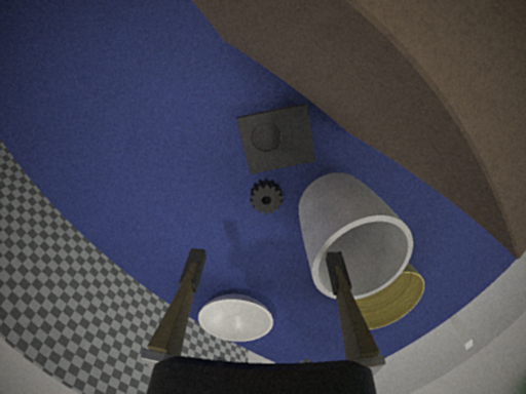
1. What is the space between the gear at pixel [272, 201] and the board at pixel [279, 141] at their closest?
1 cm.
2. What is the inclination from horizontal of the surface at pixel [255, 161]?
0°.
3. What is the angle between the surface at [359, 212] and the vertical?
0°.
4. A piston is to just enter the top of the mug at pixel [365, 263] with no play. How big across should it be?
8 cm.
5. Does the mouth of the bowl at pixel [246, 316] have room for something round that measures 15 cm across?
No.
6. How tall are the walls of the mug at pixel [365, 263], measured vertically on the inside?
9 cm.
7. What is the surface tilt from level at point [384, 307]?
74°.
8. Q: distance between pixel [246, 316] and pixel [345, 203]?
24 cm.
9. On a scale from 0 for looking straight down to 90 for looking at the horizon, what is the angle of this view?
26°.
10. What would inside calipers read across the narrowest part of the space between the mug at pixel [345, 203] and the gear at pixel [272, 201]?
2 cm.
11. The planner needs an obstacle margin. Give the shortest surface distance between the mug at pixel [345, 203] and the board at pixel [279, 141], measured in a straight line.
2 cm.
